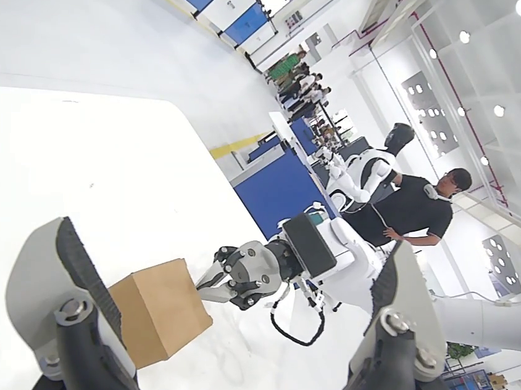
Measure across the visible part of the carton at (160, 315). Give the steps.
True span ≈ 8.3 cm
Edges: (140, 270), (177, 351)
Span in pixels = √((177 − 140)² + (351 − 270)²) = 89 px
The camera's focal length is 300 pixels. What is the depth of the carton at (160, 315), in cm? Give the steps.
Distance from the camera = focal length × true span / span in pixels = 300 × 8.3 / 89 = 28.0 cm
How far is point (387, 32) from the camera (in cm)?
630.7
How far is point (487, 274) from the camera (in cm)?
581.9
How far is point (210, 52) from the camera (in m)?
4.57
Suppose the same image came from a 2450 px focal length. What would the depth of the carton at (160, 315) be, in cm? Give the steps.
Distance from the camera = focal length × true span / span in pixels = 2450 × 8.3 / 89 = 228.5 cm
